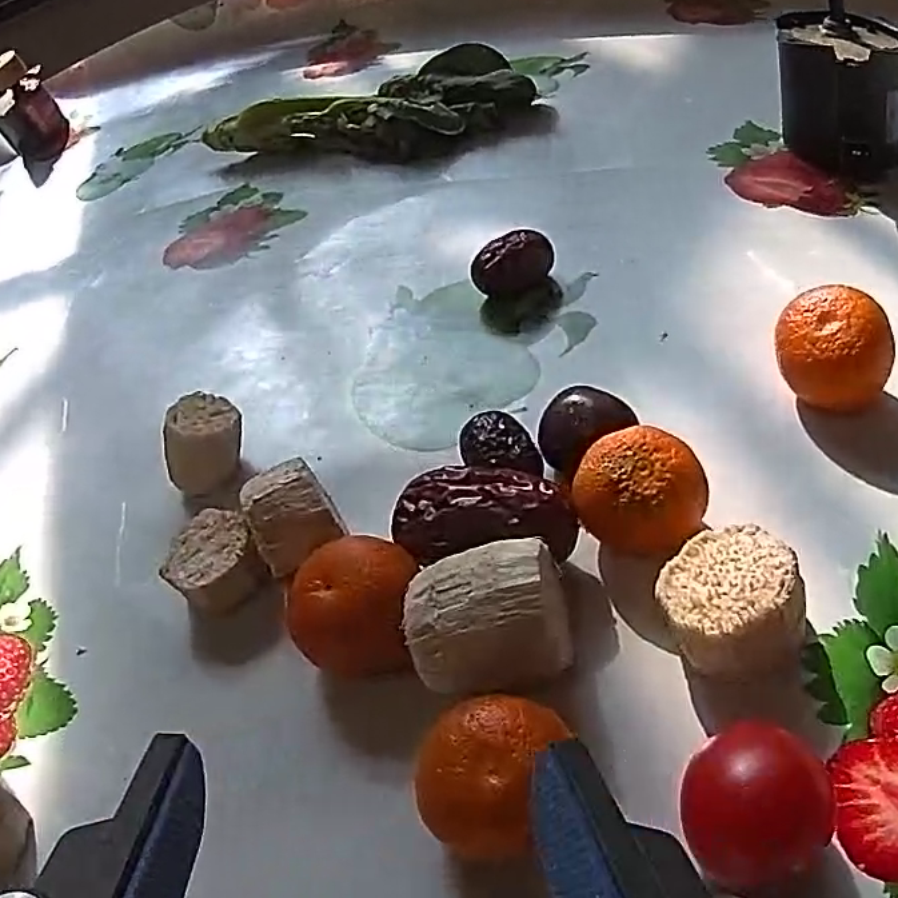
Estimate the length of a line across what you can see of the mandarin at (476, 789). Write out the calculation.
Physical span ≈ 3.3 cm
Edges: (452, 856), (511, 696)
Span in pixels = √((511 - 452)² + (856 - 696)²) = 171 px
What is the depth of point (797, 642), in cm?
16.2
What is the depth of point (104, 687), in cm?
21.5
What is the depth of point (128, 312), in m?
0.35
